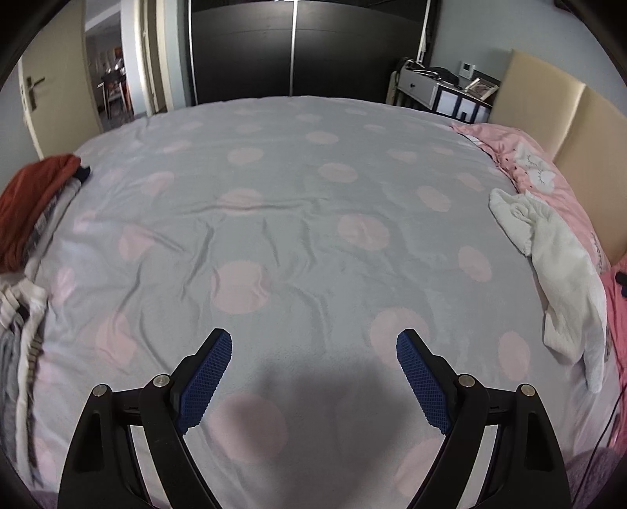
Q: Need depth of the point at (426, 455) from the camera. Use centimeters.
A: Estimated at 16.0 centimeters.
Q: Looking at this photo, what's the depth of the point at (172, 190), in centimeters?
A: 34.7 centimeters.
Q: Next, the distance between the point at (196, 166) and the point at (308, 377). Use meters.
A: It comes to 0.410 meters.
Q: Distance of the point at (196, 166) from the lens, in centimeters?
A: That's 39.5 centimeters.
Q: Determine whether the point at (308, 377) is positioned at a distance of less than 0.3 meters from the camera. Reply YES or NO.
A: YES.
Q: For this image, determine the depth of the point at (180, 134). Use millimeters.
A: Roughly 493 millimeters from the viewpoint.
